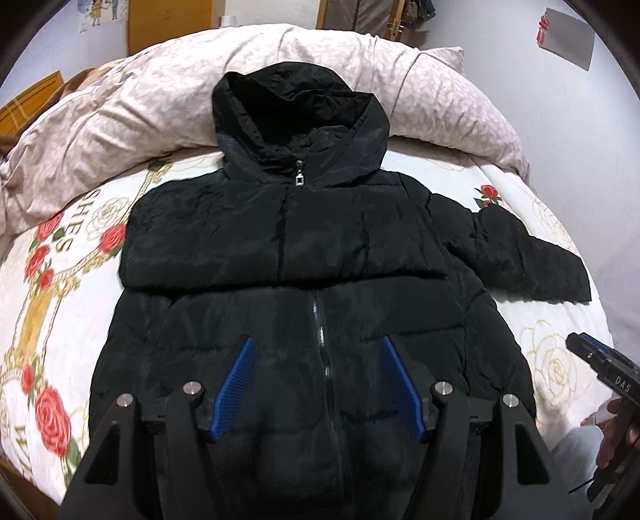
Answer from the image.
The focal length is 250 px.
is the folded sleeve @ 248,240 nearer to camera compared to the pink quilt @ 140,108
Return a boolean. True
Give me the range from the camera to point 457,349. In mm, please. About 225 mm
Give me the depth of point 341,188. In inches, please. About 13.2 in
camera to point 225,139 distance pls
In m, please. About 0.344 m
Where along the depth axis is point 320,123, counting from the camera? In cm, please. About 40.9 cm
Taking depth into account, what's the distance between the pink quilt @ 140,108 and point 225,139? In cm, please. About 22.7 cm
